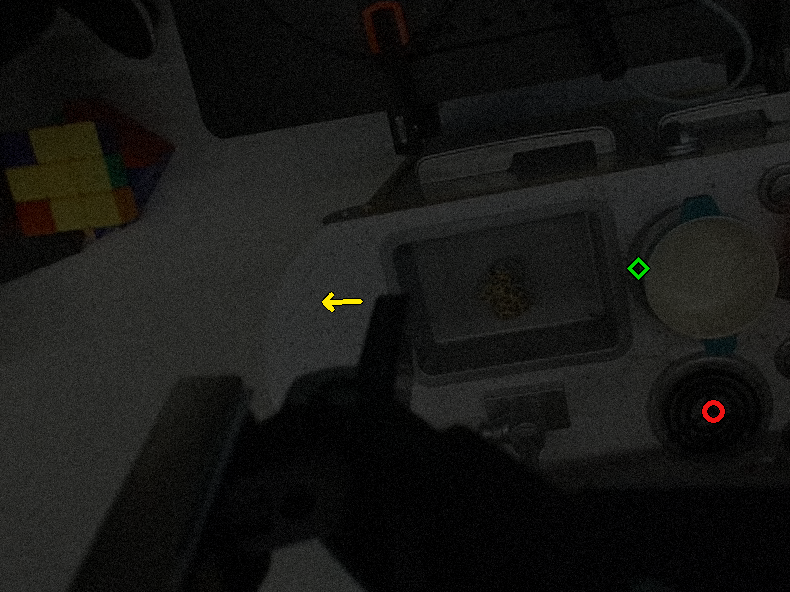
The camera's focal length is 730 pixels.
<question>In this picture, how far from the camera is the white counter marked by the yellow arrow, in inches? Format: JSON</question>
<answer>{"value_in": 33.8}</answer>
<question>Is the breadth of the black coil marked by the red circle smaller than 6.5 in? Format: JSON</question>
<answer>{"value": true}</answer>
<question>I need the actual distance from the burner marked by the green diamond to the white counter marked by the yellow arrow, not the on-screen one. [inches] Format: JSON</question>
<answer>{"value_in": 14.3}</answer>
